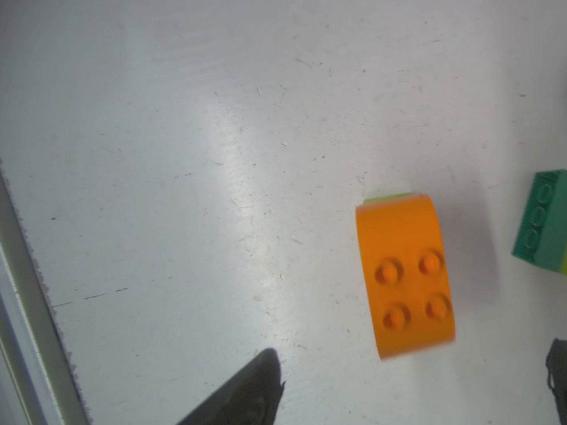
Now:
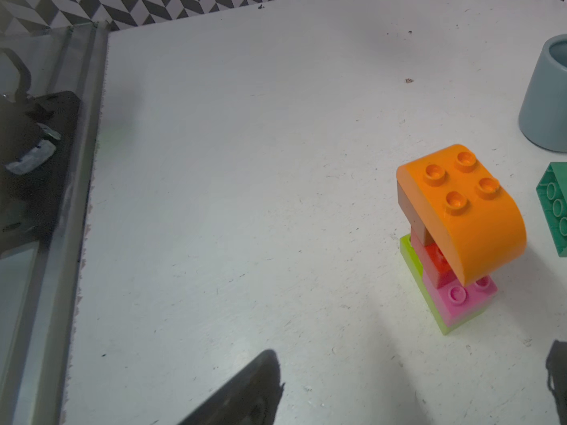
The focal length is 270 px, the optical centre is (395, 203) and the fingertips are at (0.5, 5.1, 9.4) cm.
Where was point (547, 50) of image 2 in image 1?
out of view
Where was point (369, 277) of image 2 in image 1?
[325, 218]
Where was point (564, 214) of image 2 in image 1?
[537, 226]
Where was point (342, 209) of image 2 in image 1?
[311, 124]
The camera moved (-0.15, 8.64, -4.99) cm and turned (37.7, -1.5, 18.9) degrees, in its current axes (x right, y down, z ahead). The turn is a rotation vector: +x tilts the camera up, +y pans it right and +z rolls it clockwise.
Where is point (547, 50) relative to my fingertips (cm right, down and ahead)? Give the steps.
In image 1: out of view, so can't triangulate
Depth ≈ 22.8 cm
Right of the camera ≈ 12.8 cm
Down from the camera ≈ -12.2 cm
From the fingertips = (right, down, depth) − fingertips = (12.8, -12.2, 22.8) − (0.5, 5.1, 9.4) = (12.3, -17.3, 13.4) cm
Between the fingers? no
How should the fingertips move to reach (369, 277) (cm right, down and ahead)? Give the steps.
In image 1: (325, 218)
Lens distortion: small
Without the rotation = (325, 218) rotated by (-37.7, 1.5, -18.9) degrees = (358, 465)
Disparity in y = 465 − 277 = 188 px
Pixels from centre = 465 − 203 = 262 px
Depth = (focal length × move down − pixels from centre × move ahead) ÷ disparity = (270 × 8.64 − 262 × (-4.99)) ÷ 188 = (2332.8 − (-1307.38)) ÷ 188 = 3640.18 ÷ 188 = 19.4 cm
Right of the camera ≈ -1.9 cm
Down from the camera ≈ 4.9 cm
From the fingertips = (right, down, depth) − fingertips = (-1.9, 4.9, 19.4) − (0.5, 5.1, 9.4) = (-2.4, -0.2, 10.0) cm
Between the fingers? no
